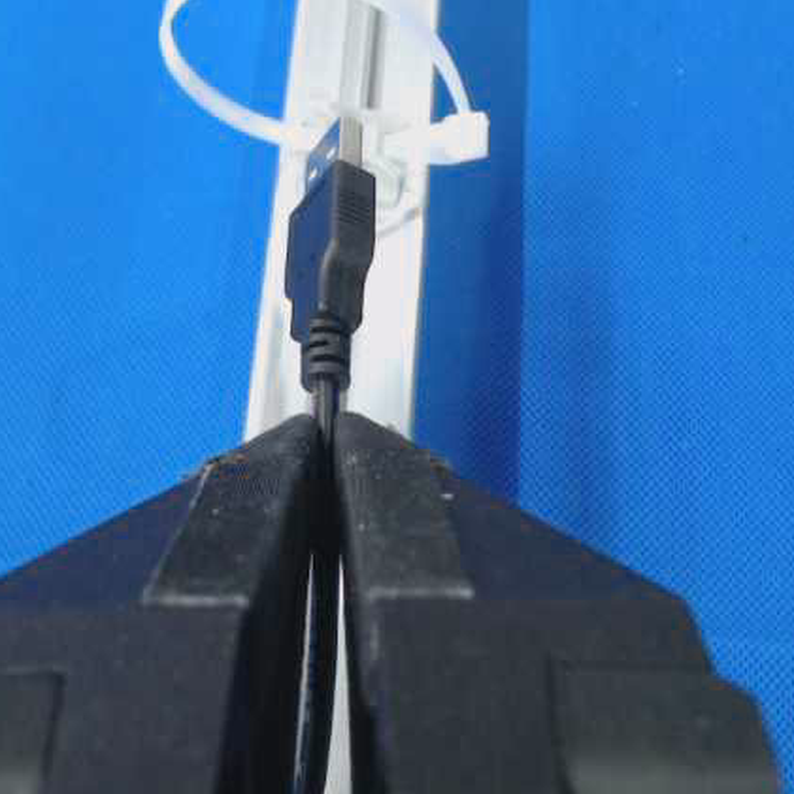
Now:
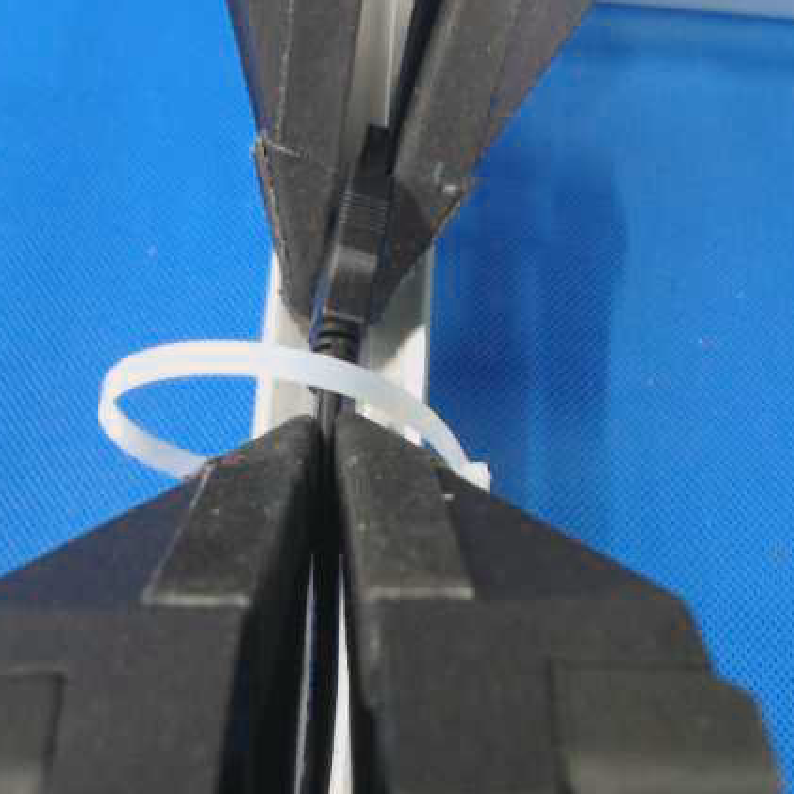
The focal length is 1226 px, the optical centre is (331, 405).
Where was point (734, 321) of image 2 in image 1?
[703, 54]
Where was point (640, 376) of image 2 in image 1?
[620, 97]
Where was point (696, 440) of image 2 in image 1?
[668, 147]
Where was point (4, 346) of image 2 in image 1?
[68, 72]
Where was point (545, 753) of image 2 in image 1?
on the gripper
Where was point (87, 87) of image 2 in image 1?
out of view
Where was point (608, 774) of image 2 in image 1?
on the gripper
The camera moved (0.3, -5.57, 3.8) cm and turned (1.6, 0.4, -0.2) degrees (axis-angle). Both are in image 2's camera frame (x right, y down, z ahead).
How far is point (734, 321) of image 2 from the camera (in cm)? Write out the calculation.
Same point in image 1: (703, 54)
Lens distortion: small
Corrected for the turn = (703, 54) rotated by (-1.6, -0.4, 0.2) degrees = (692, 93)
Parallax in y = 93 - 321 = -228 px
Pixels from centre = 93 - 405 = -312 px
Depth = (focal length * move down - pixels from centre * move ahead) / parallax = (1226 * (-5.57) - (-312) * 3.8) / (-228) = (-6828.82 - (-1185.6)) / (-228) = -5643.22 / (-228) = 24.8 cm
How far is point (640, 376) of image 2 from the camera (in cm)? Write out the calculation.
Same point in image 1: (620, 97)
Lens distortion: small
Corrected for the turn = (620, 97) rotated by (-1.6, -0.4, 0.2) degrees = (610, 135)
Parallax in y = 135 - 376 = -241 px
Pixels from centre = 135 - 405 = -270 px
Depth = (focal length * move down - pixels from centre * move ahead) / parallax = (1226 * (-5.57) - (-270) * 3.8) / (-241) = (-6828.82 - (-1026)) / (-241) = -5802.82 / (-241) = 24.1 cm
